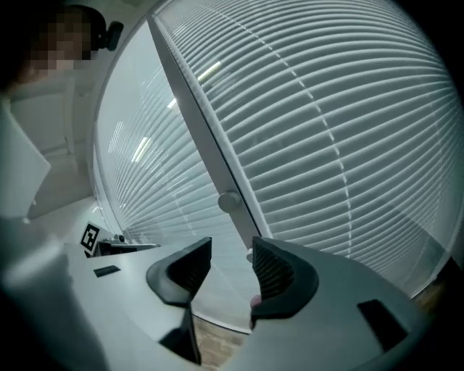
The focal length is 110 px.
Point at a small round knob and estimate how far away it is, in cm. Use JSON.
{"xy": [230, 202], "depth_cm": 16.2}
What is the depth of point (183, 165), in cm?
22.5
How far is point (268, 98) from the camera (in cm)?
12.9
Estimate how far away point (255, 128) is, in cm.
14.7
